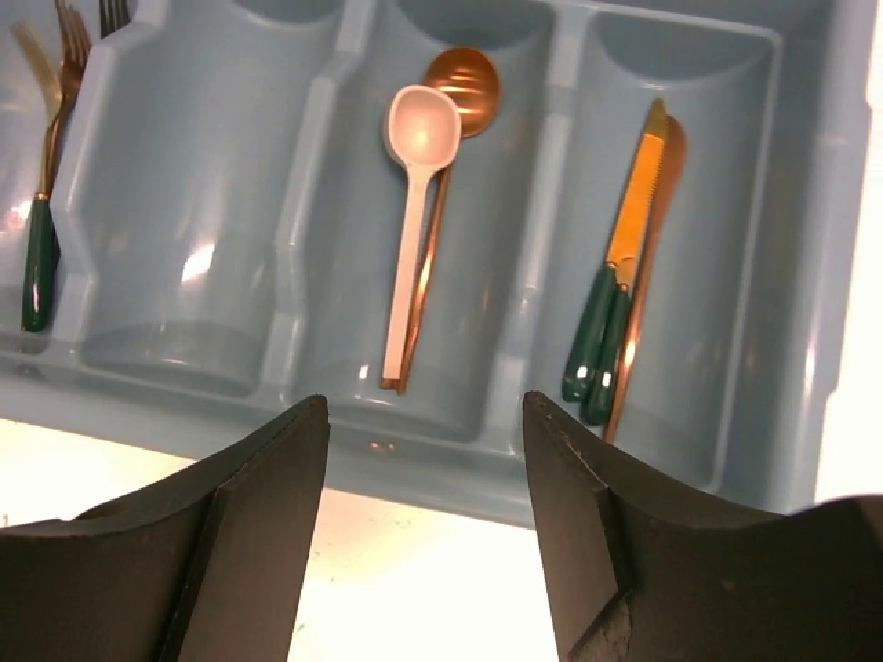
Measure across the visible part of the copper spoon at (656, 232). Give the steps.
Physical span ≈ 19.2 cm
Edges: (617, 429), (679, 124)
Apparent span = sqrt((679 - 617)^2 + (429 - 124)^2) = 311 px
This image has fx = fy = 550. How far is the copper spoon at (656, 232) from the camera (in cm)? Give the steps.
Distance from the camera = focal length * physical span / apparent span = 550 * 19.2 / 311 = 34.0 cm
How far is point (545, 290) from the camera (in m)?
0.267
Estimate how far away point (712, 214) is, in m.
0.319
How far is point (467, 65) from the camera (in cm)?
32.0
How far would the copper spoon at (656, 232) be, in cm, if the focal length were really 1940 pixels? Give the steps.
Distance from the camera = focal length * physical span / apparent span = 1940 * 19.2 / 311 = 119.8 cm
